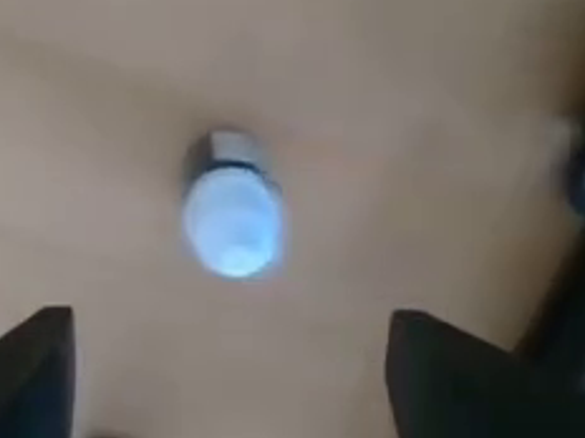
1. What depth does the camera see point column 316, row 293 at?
8.0 inches
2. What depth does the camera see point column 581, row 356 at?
7.8 inches
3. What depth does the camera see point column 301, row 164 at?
7.4 inches
